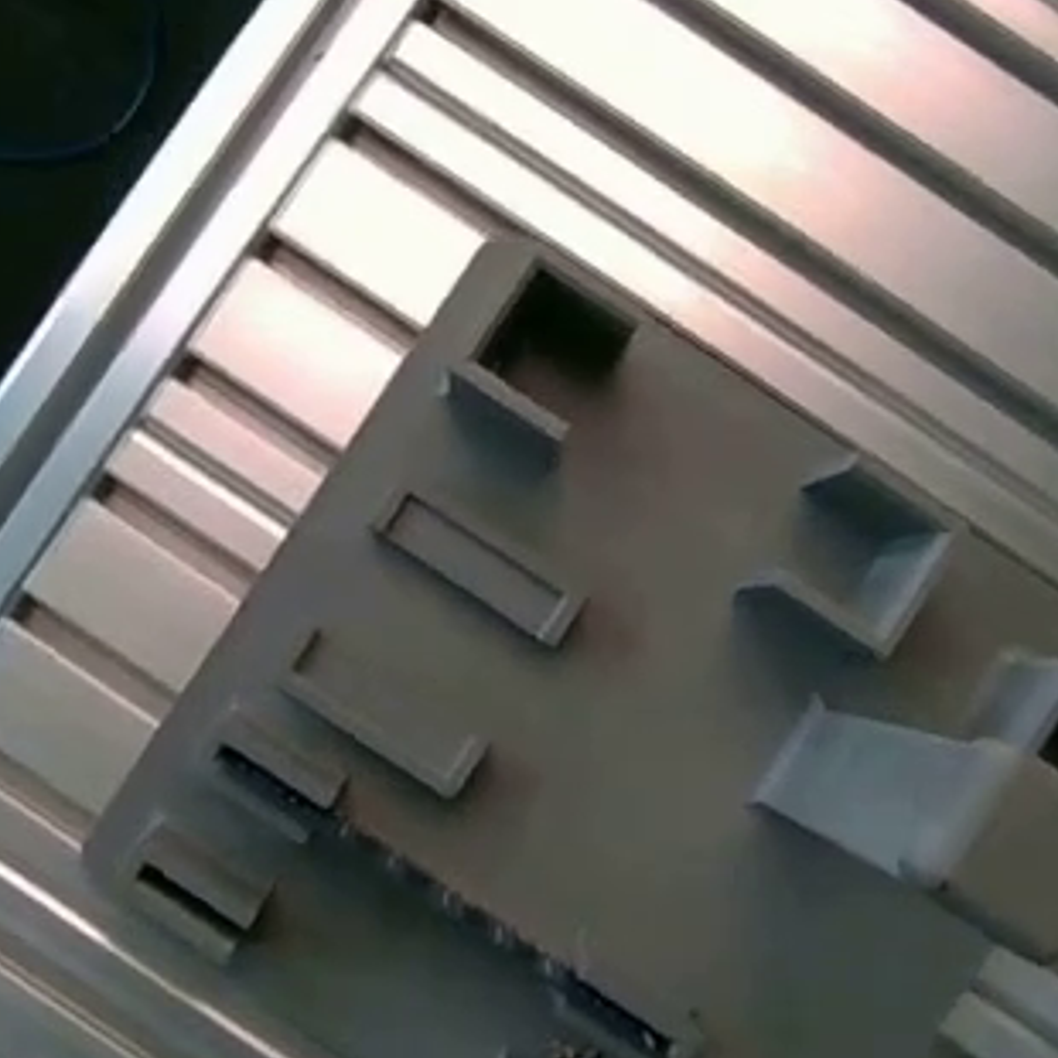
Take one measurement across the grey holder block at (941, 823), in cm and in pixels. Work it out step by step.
Real size ≈ 2.7 cm
Edges: (910, 879), (988, 743)
Size in pixels = √((988 − 910)² + (879 − 743)²) = 157 px
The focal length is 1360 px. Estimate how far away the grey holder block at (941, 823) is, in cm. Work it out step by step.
Depth = focal length × real size / size in pixels = 1360 × 2.7 / 157 = 23.4 cm
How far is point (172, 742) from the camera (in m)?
0.361
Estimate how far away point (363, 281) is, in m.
0.370
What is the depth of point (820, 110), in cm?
37.5
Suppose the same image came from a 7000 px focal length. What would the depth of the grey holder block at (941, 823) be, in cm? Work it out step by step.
Depth = focal length × real size / size in pixels = 7000 × 2.7 / 157 = 120.4 cm
